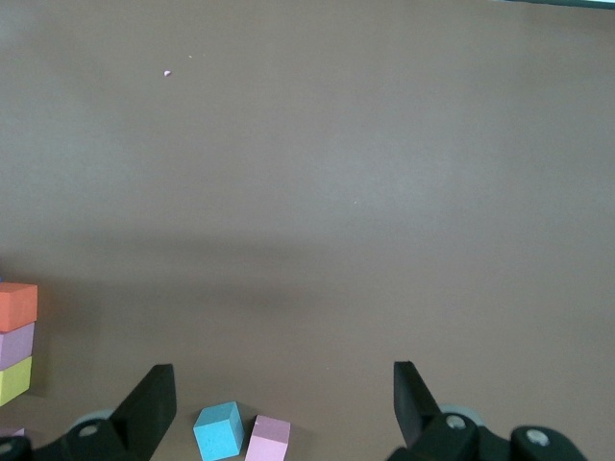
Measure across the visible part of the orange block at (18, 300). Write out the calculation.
Actual size ≈ 7.0 cm
Edges: (18, 283), (18, 327)
Apparent size = 327 - 283 = 44 px
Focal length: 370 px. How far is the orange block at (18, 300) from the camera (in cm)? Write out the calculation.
Depth = focal length × actual size / apparent size = 370 × 7.0 / 44 = 58.9 cm
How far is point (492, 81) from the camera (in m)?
0.586
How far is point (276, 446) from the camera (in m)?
0.584
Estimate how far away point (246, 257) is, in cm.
61.7
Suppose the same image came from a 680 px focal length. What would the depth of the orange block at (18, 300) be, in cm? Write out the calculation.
Depth = focal length × actual size / apparent size = 680 × 7.0 / 44 = 108.2 cm
